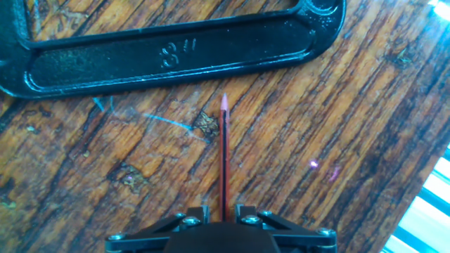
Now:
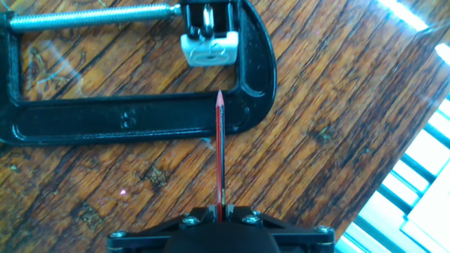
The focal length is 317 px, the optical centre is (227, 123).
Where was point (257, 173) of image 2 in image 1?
[328, 110]
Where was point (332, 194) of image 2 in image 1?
[417, 127]
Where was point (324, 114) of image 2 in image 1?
[401, 33]
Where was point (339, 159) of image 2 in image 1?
[422, 85]
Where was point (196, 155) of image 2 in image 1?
[253, 96]
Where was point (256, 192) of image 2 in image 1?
[329, 133]
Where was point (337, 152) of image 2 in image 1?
[419, 78]
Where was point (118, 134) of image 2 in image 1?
[157, 76]
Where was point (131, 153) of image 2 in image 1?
[174, 99]
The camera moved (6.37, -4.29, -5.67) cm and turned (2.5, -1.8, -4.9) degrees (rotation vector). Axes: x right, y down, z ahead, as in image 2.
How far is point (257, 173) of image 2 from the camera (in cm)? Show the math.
Match in image 1: (328, 110)
Lens distortion: small
Corrected for the turn = (328, 110) rotated by (-2.5, 1.8, 4.9) degrees = (339, 133)
Parallax in x = 339 - 257 = 82 px
Pixels from centre = 339 - 227 = 112 px
Depth = (focal length * move right - pixels from centre * move ahead) / parallax = (317 * 6.37 - 112 * (-5.67)) / 82 = (2019.29 - (-635.04)) / 82 = 2654.33 / 82 = 32.4 cm
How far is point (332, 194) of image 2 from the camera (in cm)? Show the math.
Match in image 1: (417, 127)
Lens distortion: small
Corrected for the turn = (417, 127) rotated by (-2.5, 1.8, 4.9) degrees = (430, 158)
Parallax in x = 430 - 332 = 98 px
Pixels from centre = 430 - 227 = 203 px
Depth = (focal length * move right - pixels from centre * move ahead) / parallax = (317 * 6.37 - 203 * (-5.67)) / 98 = (2019.29 - (-1151.01)) / 98 = 3170.3 / 98 = 32.4 cm
